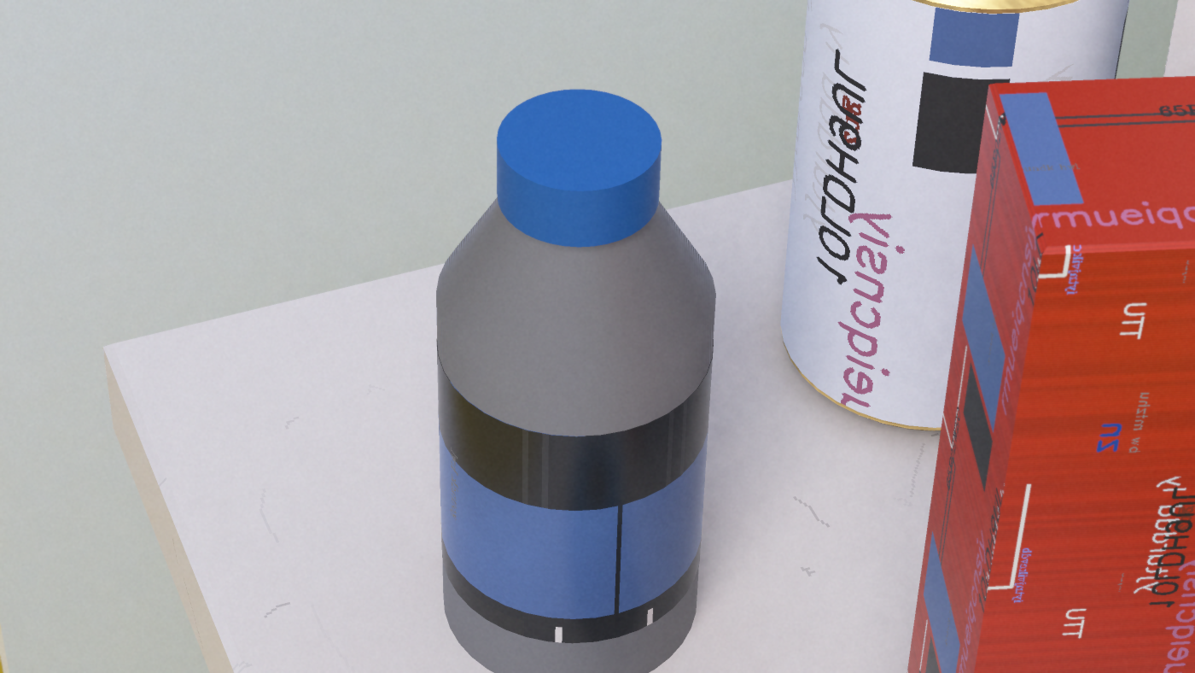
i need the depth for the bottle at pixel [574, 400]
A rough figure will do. 0.53 m
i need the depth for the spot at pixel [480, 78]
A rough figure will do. 0.96 m
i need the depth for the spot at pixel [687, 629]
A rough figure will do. 0.59 m
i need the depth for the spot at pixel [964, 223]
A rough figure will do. 0.59 m
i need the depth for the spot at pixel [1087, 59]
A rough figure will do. 0.58 m
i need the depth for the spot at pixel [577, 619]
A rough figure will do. 0.57 m
